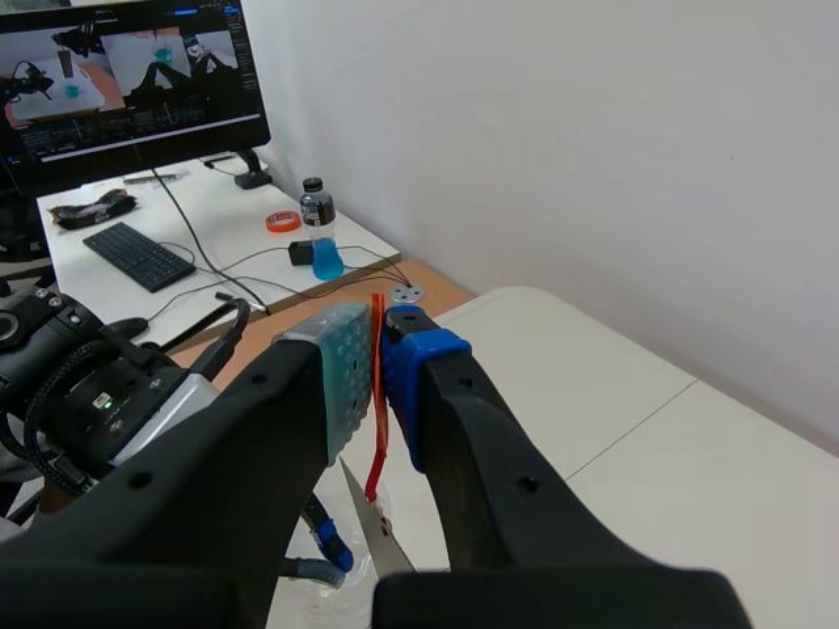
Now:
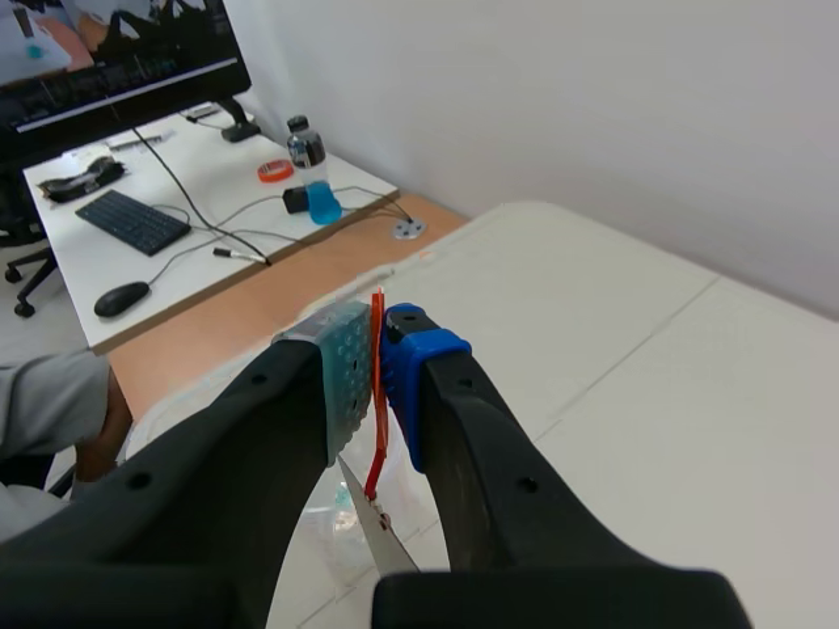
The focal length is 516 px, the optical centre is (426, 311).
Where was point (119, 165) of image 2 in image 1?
[132, 199]
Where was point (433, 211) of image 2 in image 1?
[433, 279]
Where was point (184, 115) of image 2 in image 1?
[202, 161]
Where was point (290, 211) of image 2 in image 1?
[294, 263]
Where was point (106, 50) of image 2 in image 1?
[139, 96]
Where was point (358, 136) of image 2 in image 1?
[367, 199]
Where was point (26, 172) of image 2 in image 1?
[40, 199]
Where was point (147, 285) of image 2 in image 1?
[146, 321]
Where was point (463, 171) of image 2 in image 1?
[464, 245]
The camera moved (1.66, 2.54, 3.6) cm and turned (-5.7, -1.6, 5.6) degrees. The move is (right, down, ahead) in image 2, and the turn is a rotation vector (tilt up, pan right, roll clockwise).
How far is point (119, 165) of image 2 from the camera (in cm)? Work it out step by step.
Match in image 1: (132, 199)
Lens distortion: small
Without the rotation = (132, 199) rotated by (5.7, 1.6, -5.6) degrees = (132, 175)
Disparity in x = 132 - 119 = 13 px
Pixels from centre = 132 - 426 = -294 px
Depth = (focal length * move right - pixels from centre * move ahead) / disparity = (516 * 1.66 - (-294) * 3.6) / 13 = (856.56 - (-1058.4)) / 13 = 1914.96 / 13 = 147.3 cm
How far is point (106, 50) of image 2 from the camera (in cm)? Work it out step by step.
Match in image 1: (139, 96)
Lens distortion: small
Without the rotation = (139, 96) rotated by (5.7, 1.6, -5.6) degrees = (123, 67)
Disparity in x = 123 - 106 = 17 px
Pixels from centre = 123 - 426 = -303 px
Depth = (focal length * move right - pixels from centre * move ahead) / disparity = (516 * 1.66 - (-303) * 3.6) / 17 = (856.56 - (-1090.8)) / 17 = 1947.36 / 17 = 114.6 cm
